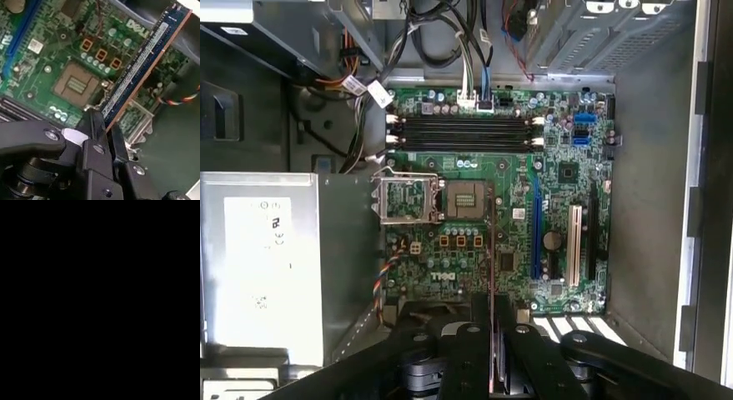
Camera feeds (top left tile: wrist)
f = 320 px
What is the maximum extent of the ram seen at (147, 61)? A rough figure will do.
Looks like 6 centimeters.
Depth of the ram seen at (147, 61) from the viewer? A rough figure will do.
13 centimeters, roughly.
